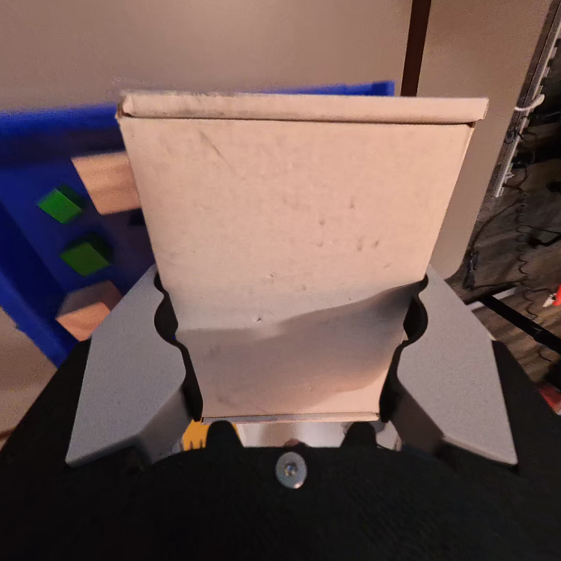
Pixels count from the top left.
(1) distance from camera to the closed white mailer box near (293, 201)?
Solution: Its depth is about 9.1 centimetres.
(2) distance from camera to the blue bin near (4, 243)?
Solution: Its depth is about 21.3 centimetres.
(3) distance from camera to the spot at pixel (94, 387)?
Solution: Its depth is about 7.0 centimetres.
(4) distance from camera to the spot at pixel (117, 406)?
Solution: Its depth is about 6.6 centimetres.
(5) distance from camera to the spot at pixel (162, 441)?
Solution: Its depth is about 6.6 centimetres.
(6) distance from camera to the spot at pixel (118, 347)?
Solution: Its depth is about 8.1 centimetres.
